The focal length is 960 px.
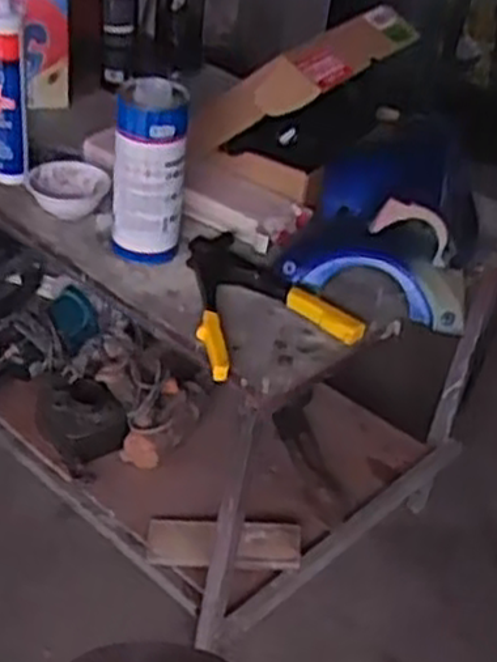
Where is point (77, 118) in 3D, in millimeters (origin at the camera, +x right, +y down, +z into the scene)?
(-267, -327, 1539)

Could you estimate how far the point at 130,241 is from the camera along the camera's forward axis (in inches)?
47.08

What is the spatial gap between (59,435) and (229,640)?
0.440 metres

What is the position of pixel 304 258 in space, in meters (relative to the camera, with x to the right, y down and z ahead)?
(0.068, -0.088, 1.227)

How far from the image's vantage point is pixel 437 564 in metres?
1.644

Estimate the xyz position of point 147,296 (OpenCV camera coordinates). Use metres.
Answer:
(-0.121, -0.040, 1.152)

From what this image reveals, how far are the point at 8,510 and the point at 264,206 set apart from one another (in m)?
0.680

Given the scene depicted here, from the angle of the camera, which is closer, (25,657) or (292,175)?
(292,175)

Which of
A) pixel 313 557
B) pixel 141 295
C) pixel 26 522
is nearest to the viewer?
pixel 141 295

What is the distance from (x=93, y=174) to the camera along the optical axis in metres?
1.320

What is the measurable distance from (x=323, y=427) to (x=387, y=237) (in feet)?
1.823

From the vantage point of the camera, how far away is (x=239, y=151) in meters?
1.315

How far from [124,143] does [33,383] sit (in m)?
0.669

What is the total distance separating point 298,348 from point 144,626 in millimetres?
653

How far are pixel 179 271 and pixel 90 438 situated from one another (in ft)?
1.463

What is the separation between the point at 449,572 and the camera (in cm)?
163.9

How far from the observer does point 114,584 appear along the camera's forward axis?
1540 mm

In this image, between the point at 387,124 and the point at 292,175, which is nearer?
the point at 292,175

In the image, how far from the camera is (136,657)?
412 mm

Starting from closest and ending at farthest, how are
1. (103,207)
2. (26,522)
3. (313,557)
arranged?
(103,207)
(313,557)
(26,522)

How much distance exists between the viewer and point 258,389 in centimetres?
104.9

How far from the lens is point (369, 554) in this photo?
162.0 centimetres

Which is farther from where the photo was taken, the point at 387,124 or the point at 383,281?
the point at 387,124
